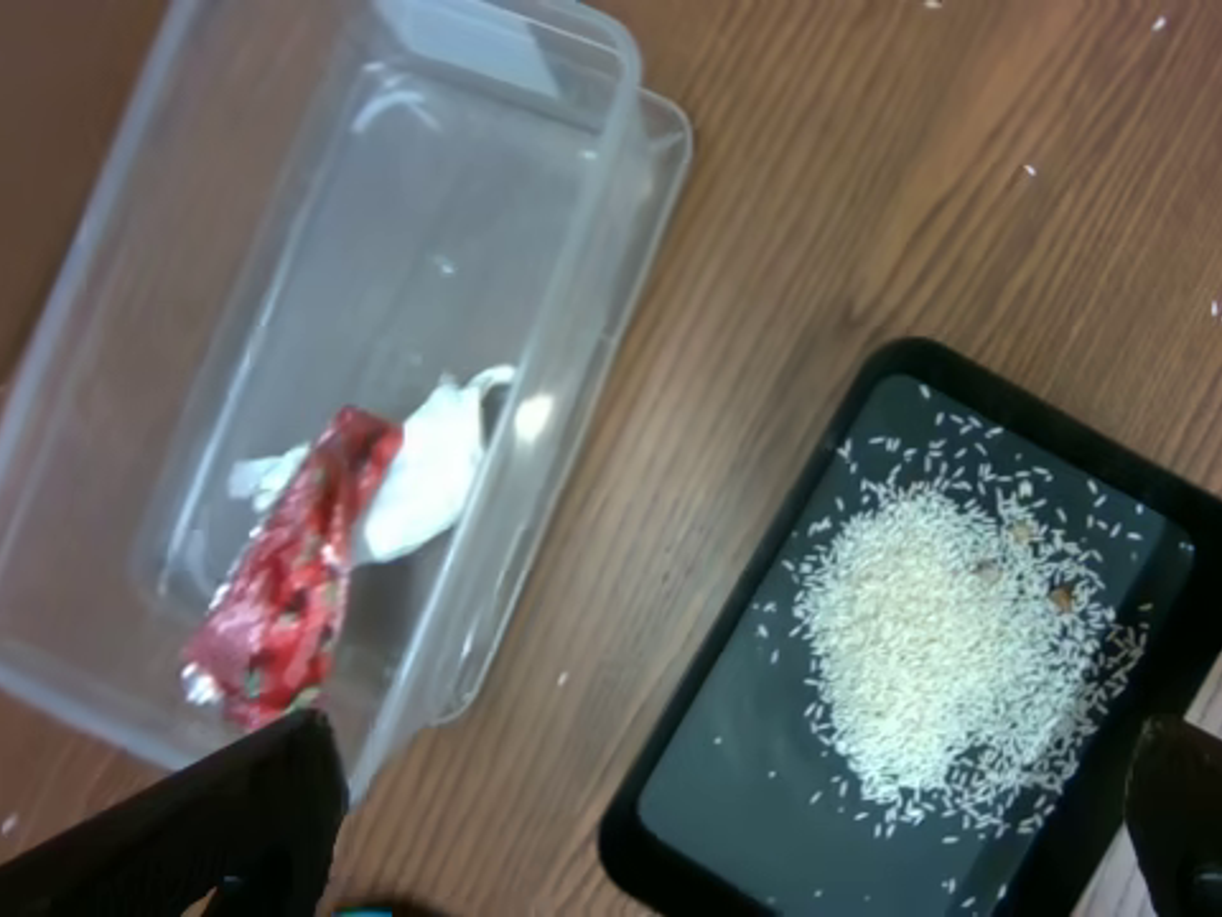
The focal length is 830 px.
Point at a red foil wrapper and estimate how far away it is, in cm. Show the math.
Pixel: (266, 638)
Edge pixels: (227, 712), (393, 425)
Apparent size = sqrt((393 - 227)^2 + (712 - 425)^2) = 332 px
Actual size: about 13.1 cm
Distance = focal length * actual size / apparent size = 830 * 13.1 / 332 = 32.8 cm
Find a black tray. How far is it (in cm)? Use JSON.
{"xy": [724, 844], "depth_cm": 38.5}
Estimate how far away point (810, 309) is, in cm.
39.6
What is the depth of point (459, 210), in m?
0.406
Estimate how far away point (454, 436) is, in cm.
36.9
